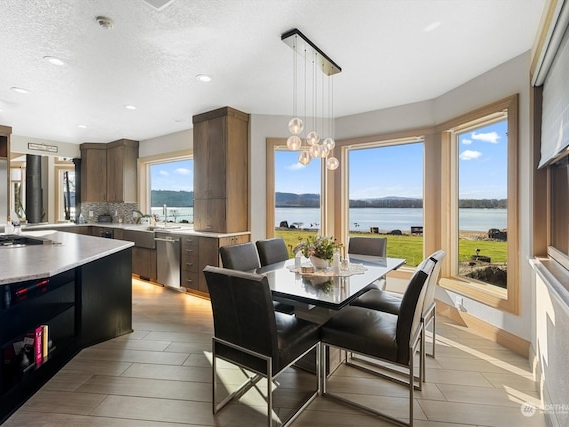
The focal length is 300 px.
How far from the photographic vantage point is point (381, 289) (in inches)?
116

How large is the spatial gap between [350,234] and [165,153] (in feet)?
11.7

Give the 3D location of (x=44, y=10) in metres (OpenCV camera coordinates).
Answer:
(-1.60, -1.35, 1.97)

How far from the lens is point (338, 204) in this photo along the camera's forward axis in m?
4.39

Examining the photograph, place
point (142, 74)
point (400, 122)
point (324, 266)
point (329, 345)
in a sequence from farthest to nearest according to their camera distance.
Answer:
1. point (400, 122)
2. point (142, 74)
3. point (324, 266)
4. point (329, 345)

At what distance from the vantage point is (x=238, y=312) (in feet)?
5.46

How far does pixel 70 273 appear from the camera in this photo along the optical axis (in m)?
2.48

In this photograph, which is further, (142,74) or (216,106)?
(216,106)

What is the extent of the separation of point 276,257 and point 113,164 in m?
4.54

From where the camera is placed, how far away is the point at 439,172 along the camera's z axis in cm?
365

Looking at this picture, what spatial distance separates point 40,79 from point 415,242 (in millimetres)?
4648

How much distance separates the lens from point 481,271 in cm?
330

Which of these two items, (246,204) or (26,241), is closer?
(26,241)

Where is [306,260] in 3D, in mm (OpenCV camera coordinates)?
(207, 448, 2901)

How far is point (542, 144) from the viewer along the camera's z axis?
2311 millimetres

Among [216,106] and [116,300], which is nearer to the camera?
[116,300]

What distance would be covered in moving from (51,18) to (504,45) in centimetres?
341

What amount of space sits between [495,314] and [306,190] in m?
2.64

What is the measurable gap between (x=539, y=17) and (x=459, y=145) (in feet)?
4.99

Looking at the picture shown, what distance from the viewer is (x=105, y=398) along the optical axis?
1942 millimetres

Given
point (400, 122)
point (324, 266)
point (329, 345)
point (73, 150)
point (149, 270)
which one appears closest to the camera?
point (329, 345)

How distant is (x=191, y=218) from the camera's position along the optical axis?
5.46 metres

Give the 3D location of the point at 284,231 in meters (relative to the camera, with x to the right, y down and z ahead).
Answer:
(0.00, 0.26, 4.47)
